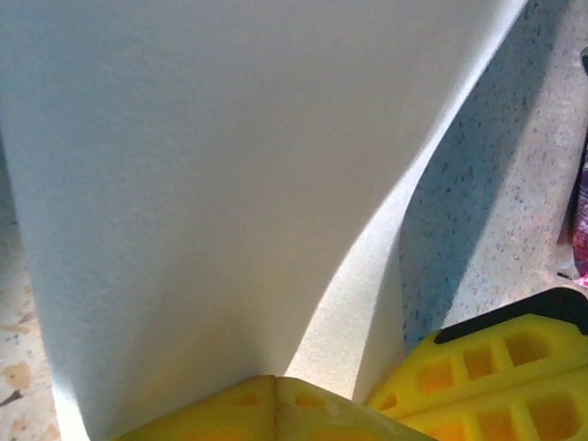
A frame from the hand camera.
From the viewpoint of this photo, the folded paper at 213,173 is 74mm away.
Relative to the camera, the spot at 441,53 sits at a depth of 119mm.
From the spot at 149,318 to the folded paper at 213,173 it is 26mm.
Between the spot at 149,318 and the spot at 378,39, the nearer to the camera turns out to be the spot at 149,318.
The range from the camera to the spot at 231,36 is 73mm.
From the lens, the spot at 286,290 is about 92mm away.
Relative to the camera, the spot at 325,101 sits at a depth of 90mm.
